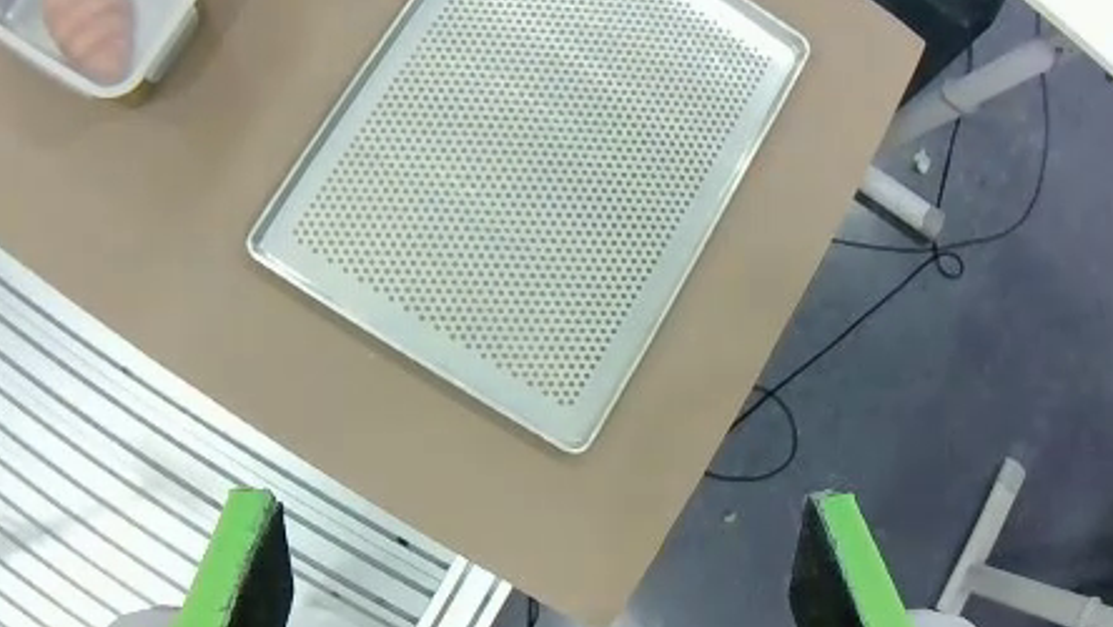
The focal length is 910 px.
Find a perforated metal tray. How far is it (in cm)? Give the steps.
Location: (507, 196)
Edges: (377, 52), (698, 252)
Apparent span = sqrt((698 - 377)^2 + (252 - 52)^2) = 378 px
Real span: about 30.6 cm
Depth = focal length * real span / apparent span = 910 * 30.6 / 378 = 73.7 cm
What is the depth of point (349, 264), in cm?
69.0
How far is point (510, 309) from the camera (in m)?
0.702
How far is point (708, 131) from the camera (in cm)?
74.3
